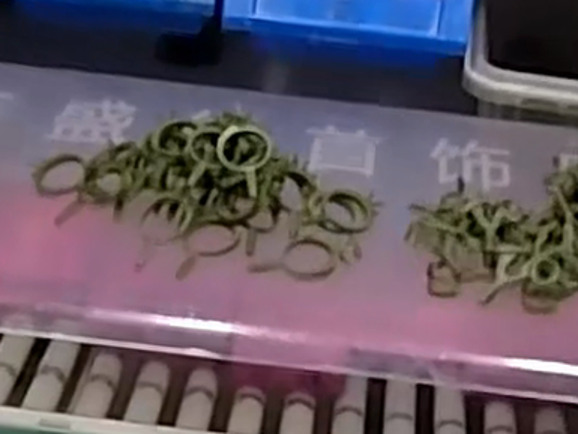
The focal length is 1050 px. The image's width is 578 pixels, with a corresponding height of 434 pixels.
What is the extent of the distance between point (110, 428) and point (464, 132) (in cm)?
20.9

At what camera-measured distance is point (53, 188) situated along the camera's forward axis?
17.16 inches

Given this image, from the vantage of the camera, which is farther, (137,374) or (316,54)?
(316,54)

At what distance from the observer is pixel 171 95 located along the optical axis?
1.661 feet

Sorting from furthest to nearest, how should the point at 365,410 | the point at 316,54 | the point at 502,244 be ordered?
the point at 316,54
the point at 365,410
the point at 502,244

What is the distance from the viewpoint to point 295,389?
1.619 ft

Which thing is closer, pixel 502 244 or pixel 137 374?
pixel 502 244

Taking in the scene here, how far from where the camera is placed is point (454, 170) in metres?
0.470

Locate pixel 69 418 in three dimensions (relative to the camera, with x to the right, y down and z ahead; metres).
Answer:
(-0.096, 0.088, 0.474)

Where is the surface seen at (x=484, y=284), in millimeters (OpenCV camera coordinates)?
(75, 26, 402)

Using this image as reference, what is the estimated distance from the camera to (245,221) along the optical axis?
1.364ft

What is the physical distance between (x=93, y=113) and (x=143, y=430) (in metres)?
0.145

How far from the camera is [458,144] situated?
0.483 m

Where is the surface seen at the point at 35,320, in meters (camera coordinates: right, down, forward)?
(-0.090, 0.037, 0.382)

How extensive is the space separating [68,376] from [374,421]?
0.144 m

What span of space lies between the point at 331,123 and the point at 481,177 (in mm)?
76

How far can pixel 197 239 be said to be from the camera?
1.366 feet

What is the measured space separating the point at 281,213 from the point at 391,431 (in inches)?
4.81

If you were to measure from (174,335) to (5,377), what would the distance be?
0.143 metres

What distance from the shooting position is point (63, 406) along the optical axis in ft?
1.595

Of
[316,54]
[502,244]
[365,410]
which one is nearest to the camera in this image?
[502,244]

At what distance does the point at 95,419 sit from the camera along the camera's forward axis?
47.7 centimetres
